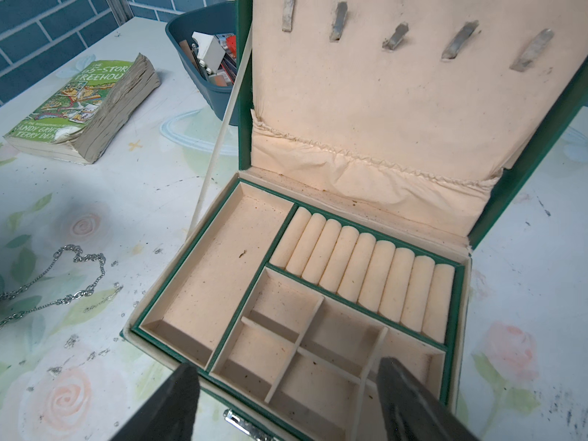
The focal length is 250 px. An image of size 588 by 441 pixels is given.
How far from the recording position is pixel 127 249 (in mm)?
276

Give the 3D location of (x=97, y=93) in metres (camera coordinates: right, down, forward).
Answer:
(-0.307, -0.185, 0.376)

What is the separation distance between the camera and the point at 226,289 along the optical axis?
0.21 metres

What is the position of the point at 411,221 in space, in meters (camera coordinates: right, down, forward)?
(0.108, 0.002, 0.236)

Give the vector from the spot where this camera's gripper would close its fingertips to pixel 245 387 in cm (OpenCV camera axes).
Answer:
(-3.1, 5.9, 8.0)

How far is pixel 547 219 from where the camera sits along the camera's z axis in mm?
306

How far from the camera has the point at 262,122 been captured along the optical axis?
0.25 meters

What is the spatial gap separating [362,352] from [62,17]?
31.81 inches

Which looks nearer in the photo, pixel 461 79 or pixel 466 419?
pixel 461 79

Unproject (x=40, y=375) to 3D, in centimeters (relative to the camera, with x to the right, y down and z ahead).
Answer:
(-23.2, 13.2, 20.9)

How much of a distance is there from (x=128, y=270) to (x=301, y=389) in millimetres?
217

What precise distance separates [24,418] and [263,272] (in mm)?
234

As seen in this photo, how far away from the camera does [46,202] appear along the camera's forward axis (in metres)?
0.31

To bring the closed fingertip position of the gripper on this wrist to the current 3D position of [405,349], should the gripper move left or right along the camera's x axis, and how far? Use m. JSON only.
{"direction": "right", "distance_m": 0.086}

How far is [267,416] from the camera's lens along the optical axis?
0.530 ft

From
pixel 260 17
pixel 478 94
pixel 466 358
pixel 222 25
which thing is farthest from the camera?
pixel 222 25

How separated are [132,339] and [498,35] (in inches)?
12.23

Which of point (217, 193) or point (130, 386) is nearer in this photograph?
point (130, 386)

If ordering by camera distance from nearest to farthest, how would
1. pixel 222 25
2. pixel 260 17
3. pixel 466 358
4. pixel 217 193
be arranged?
1. pixel 260 17
2. pixel 466 358
3. pixel 217 193
4. pixel 222 25

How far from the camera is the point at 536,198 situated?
32.2 cm

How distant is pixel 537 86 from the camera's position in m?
0.17

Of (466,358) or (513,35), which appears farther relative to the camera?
(466,358)

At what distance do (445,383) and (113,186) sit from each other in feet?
1.33

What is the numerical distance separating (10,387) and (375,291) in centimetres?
33.1

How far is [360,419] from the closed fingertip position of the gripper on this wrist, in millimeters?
112

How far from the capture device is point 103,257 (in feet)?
0.89

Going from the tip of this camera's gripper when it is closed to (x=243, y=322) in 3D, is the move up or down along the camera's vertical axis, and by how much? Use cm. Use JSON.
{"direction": "down", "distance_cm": 2.2}
